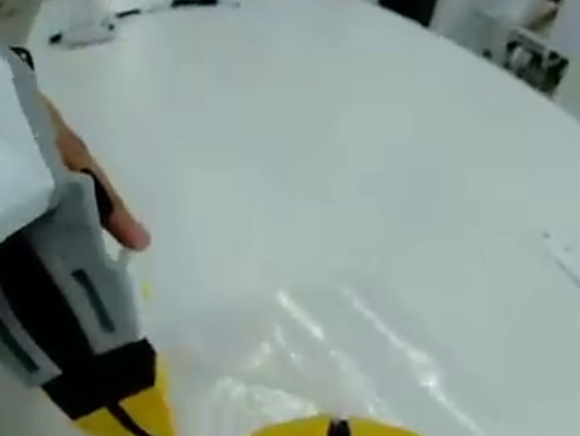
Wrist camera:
### Which is nearer to the camera, would you say: the spot at pixel <458, 158> or the spot at pixel <86, 60>?
[A] the spot at pixel <458, 158>
[B] the spot at pixel <86, 60>
[A]

### what depth is the spot at pixel <47, 147> at
[A] 7 cm
[B] 10 cm
[B]

### distance from camera to the spot at pixel <569, 206>?
[A] 23 cm
[B] 48 cm
[B]

### How far back from the lens is the spot at pixel <412, 12>?
[A] 219 cm
[B] 357 cm
[C] 82 cm
[D] 134 cm
[A]

### Which lies at a shorter distance from the camera: the spot at pixel <328, 297> or the spot at pixel <321, 409>?
[A] the spot at pixel <321, 409>
[B] the spot at pixel <328, 297>
[A]

### The spot at pixel <569, 206> is how far from the spot at pixel <86, 60>?
[A] 55 cm
[B] 88 cm
[B]

### Determine the distance from the spot at pixel <328, 297> to the spot at pixel <47, 147>.
[A] 26 cm
[B] 117 cm
[C] 55 cm
[D] 247 cm
[A]

